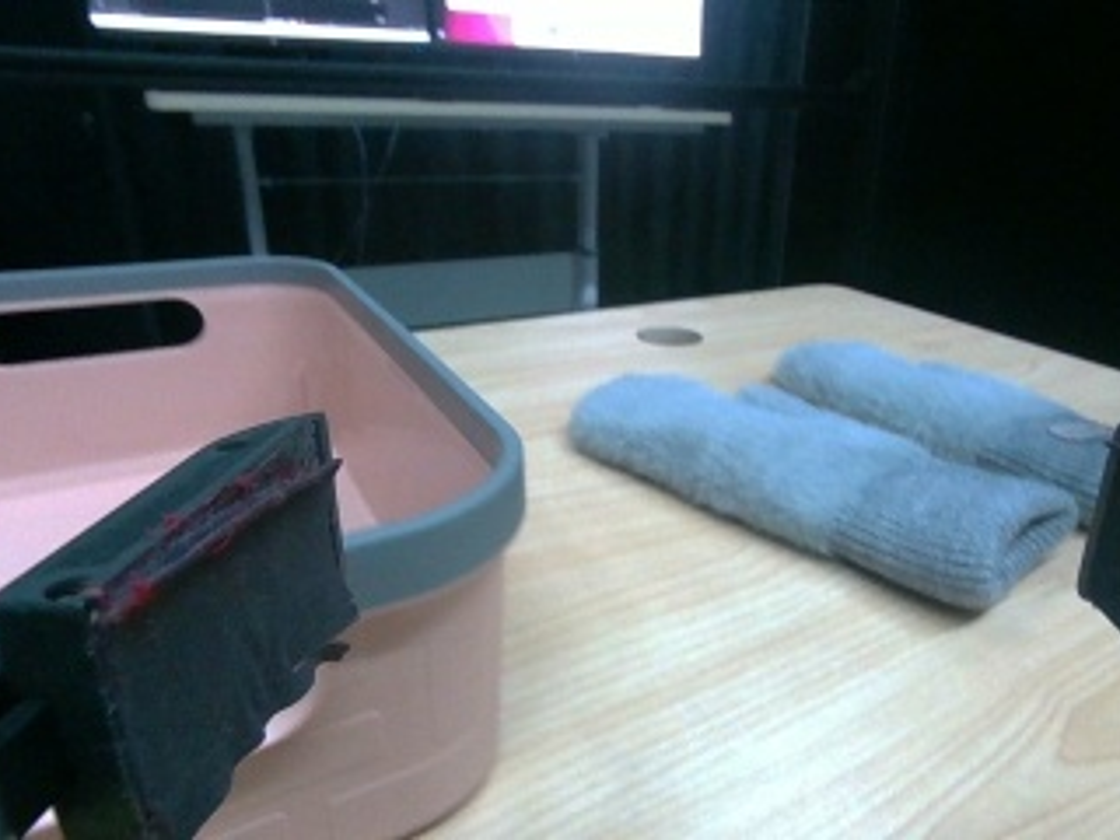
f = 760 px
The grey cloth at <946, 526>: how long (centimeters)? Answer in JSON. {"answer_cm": 21.0}
